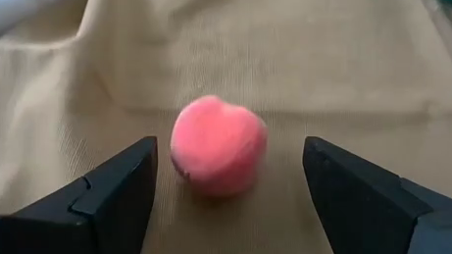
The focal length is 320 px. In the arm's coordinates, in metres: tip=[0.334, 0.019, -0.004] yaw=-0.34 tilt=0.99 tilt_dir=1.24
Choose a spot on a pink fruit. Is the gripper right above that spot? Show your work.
Pink fruit: pixel (218, 146)
Where the gripper would land: (237, 153)
Offset right in the image: about -0.007 m
Offset up in the image: about -0.005 m (as if seen from straight overhead; perspective puts the point's pixel above the landing spot)
Image right, in the arm's axes = (cos(yaw), sin(yaw)) = (cos(-0.34), sin(-0.34)) = (0.943, -0.333)
Image up, in the arm's axes = (-sin(yaw), cos(yaw)) = (0.333, 0.943)
Move = offset right * image right + offset up * image up = -0.007 * (0.943, -0.333) + (-0.005) * (0.333, 0.943) = (-0.008, -0.002) m
Target = tip + move = (0.334, 0.019) + (-0.008, -0.002) = (0.326, 0.017) m
Length of the move = sqrt((-0.008)^2 + (-0.002)^2) = 0.008 m
Lined up (within 0.02 m)? 0.008 < 0.02, so yes
